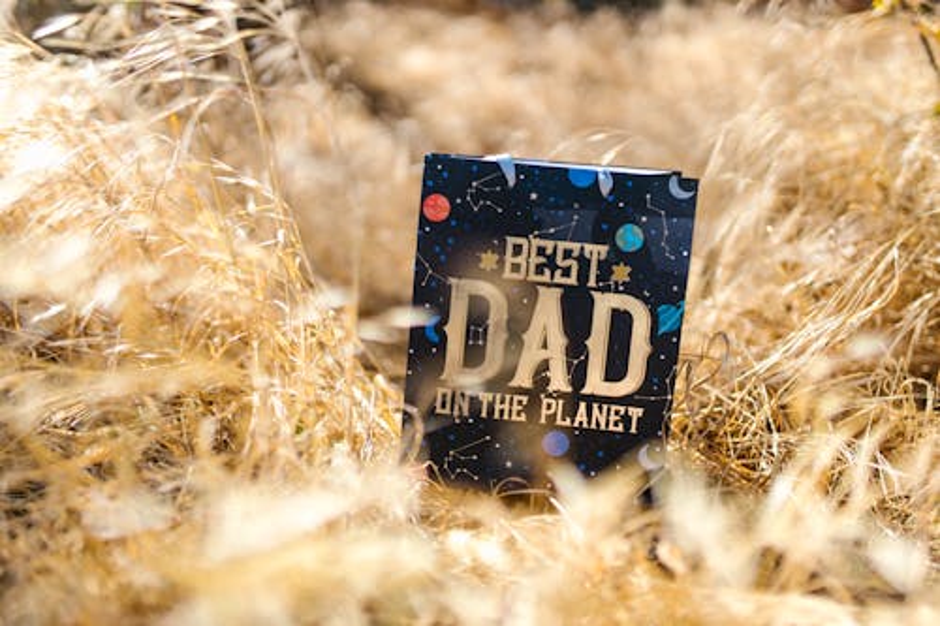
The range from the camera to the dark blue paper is forty-six inches.
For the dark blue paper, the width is seven inches.
